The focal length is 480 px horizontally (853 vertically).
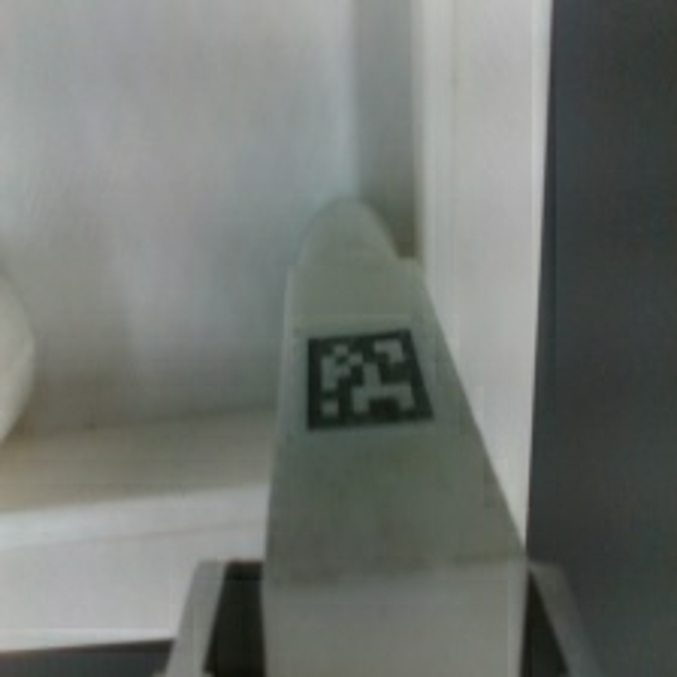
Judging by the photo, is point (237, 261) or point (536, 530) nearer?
point (237, 261)

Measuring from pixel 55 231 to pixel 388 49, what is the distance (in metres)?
0.102

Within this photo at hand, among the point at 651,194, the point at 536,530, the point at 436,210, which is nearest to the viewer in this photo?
the point at 436,210

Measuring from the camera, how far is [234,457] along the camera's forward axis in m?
0.138

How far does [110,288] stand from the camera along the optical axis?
0.145 meters

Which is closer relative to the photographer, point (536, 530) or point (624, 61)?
point (624, 61)

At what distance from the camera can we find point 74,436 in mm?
152

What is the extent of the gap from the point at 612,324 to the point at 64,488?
0.165m

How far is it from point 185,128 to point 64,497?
0.221 ft

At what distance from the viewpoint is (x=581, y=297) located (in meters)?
0.147

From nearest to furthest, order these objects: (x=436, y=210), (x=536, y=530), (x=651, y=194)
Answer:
1. (x=436, y=210)
2. (x=651, y=194)
3. (x=536, y=530)

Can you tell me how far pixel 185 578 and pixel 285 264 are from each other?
58mm

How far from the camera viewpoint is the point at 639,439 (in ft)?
0.514

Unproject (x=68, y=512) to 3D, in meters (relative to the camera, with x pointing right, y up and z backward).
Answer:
(-0.076, -0.028, -0.132)

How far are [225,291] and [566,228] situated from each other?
0.337ft

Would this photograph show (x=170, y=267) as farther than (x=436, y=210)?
Yes

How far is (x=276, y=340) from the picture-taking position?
0.484 ft

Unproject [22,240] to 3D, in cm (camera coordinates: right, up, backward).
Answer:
(-9.6, 1.6, -14.3)

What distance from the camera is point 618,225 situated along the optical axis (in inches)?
5.58

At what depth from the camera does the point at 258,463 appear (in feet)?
0.443

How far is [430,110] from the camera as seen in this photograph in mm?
109

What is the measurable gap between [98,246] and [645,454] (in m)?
0.177

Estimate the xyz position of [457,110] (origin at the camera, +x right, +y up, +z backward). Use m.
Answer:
(0.026, 0.029, -0.109)
